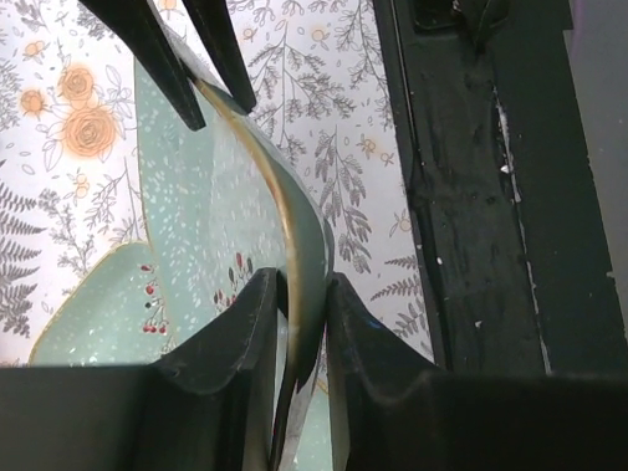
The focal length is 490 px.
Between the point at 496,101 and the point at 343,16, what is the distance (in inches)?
5.19

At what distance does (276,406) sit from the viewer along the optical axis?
0.112m

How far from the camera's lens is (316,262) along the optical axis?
0.421ft

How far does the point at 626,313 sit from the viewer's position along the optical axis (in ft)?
1.103

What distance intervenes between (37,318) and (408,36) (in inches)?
13.93

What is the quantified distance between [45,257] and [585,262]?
1.302ft

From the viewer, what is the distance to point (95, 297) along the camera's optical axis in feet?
1.138

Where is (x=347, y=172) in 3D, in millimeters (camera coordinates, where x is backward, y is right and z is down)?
(-359, 25, -47)

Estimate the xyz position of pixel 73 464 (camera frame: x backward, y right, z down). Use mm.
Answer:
(-30, -15, 14)

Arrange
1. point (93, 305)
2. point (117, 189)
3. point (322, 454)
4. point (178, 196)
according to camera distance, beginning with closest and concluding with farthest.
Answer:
point (178, 196), point (322, 454), point (93, 305), point (117, 189)

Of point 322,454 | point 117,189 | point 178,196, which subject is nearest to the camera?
point 178,196

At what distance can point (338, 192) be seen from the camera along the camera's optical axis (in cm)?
35.8

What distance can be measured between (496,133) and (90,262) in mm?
318

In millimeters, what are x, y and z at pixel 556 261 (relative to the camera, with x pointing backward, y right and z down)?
(-342, 170, 18)

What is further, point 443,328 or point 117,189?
point 117,189

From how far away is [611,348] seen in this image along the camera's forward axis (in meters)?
0.335

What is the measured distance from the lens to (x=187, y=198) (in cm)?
23.0

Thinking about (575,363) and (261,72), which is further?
(261,72)

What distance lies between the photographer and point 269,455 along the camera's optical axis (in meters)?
0.098

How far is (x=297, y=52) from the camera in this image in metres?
0.370

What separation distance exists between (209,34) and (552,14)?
0.330 m

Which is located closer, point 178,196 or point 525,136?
point 178,196

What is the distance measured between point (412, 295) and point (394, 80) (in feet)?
0.525
